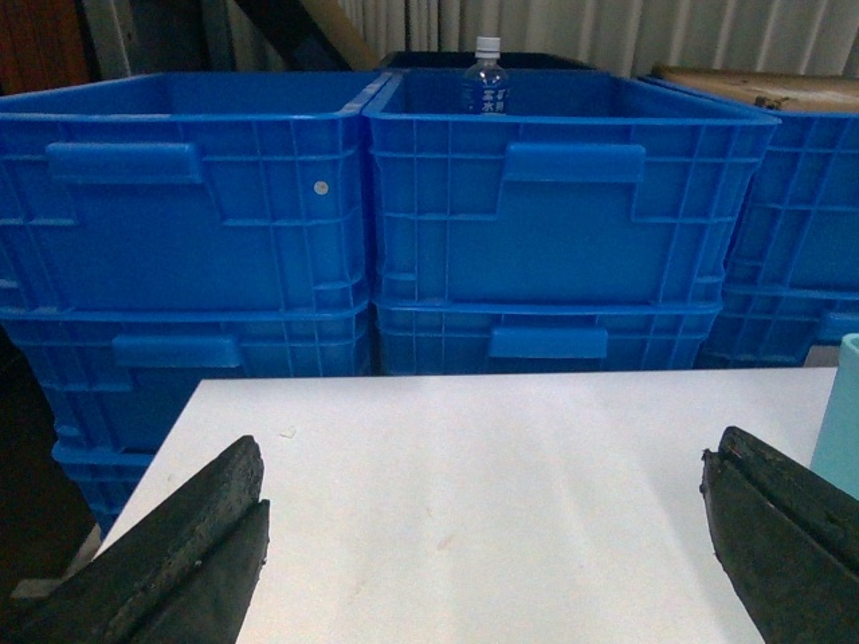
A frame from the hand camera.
How far away from the fingertips is the blue crate located at (x=595, y=195)?

37.3 cm.

Do you know how far the fingertips are from the blue box located at (x=478, y=338)?

39.4 cm.

